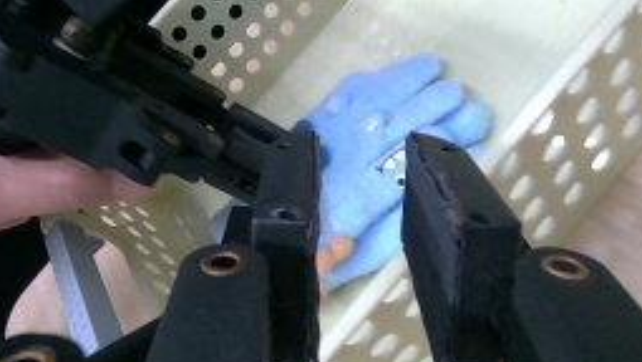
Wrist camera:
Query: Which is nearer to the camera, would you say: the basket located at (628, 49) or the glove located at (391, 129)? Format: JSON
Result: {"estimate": "basket"}
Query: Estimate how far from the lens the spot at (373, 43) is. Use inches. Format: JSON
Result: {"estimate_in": 11.9}
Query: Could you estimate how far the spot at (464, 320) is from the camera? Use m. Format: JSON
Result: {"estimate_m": 0.076}
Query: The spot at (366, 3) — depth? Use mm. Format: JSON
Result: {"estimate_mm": 320}
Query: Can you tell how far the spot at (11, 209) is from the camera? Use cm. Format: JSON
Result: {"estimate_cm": 17.2}
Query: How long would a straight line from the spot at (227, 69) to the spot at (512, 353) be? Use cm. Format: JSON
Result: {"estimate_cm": 26.8}
